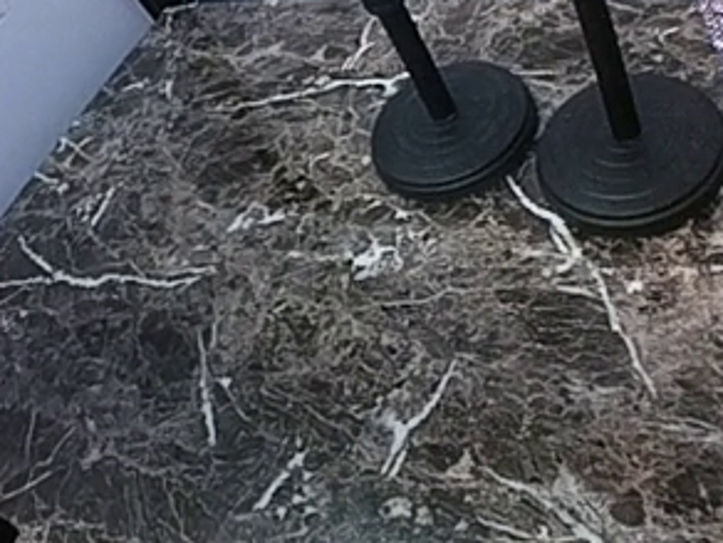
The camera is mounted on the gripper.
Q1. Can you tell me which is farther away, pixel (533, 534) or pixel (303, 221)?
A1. pixel (303, 221)

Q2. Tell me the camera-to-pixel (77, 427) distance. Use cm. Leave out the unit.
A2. 51.7

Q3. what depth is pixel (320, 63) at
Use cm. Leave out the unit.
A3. 64.8

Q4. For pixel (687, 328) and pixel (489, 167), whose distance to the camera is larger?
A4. pixel (489, 167)

